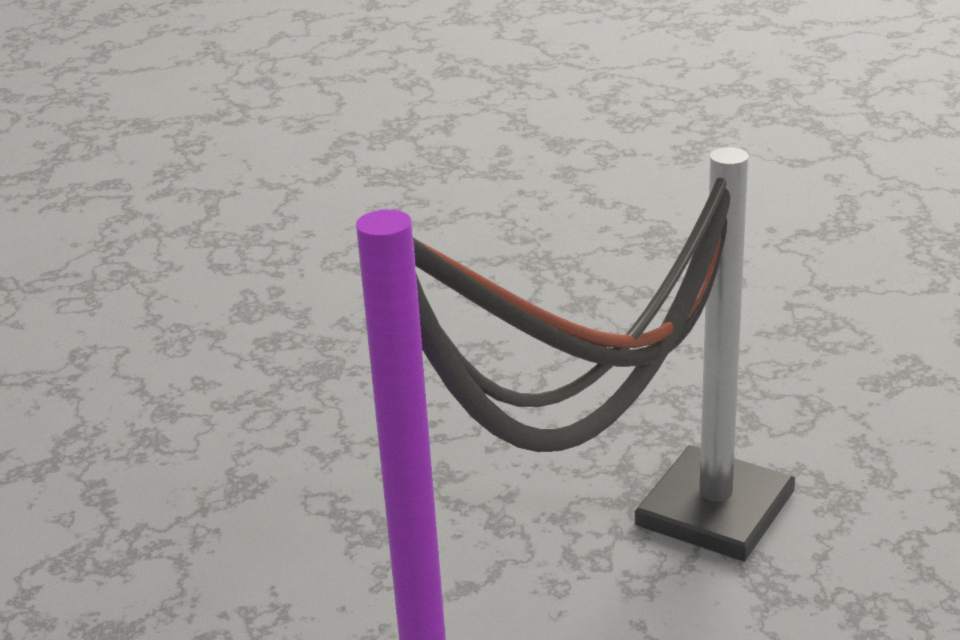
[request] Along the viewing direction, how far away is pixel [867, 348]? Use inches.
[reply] The camera is 43.4 inches from pixel [867, 348].
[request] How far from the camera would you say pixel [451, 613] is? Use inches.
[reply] That's 34.6 inches.
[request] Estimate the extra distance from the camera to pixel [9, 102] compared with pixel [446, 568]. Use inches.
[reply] 26.9 inches.
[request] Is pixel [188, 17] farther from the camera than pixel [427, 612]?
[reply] yes
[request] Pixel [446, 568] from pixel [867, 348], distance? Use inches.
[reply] That's roughly 15.0 inches.
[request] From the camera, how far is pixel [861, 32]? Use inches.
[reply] Estimated at 65.0 inches.
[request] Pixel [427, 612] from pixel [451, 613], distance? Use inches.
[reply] Approximately 10.1 inches.
